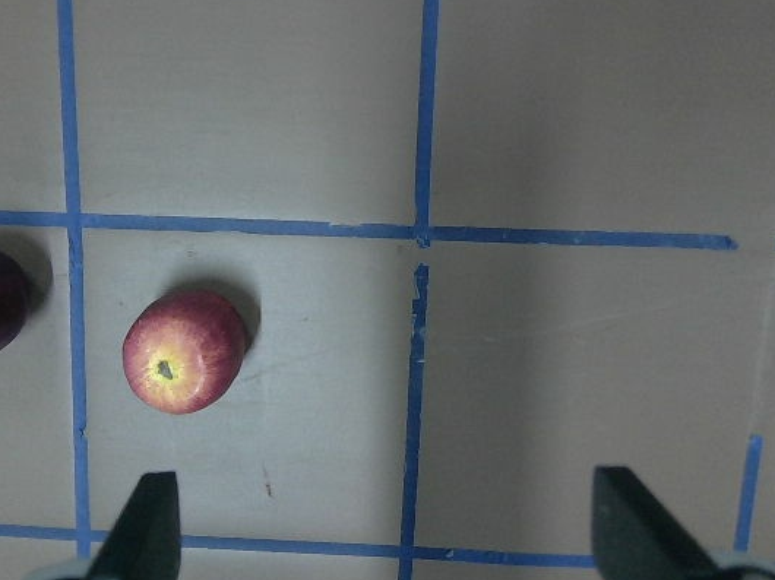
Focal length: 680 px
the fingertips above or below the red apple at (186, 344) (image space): below
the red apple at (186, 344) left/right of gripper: left
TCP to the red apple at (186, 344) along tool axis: 9.9 inches
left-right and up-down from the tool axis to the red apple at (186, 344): 4.0 inches to the left, 1.3 inches down
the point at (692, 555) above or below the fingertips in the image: below
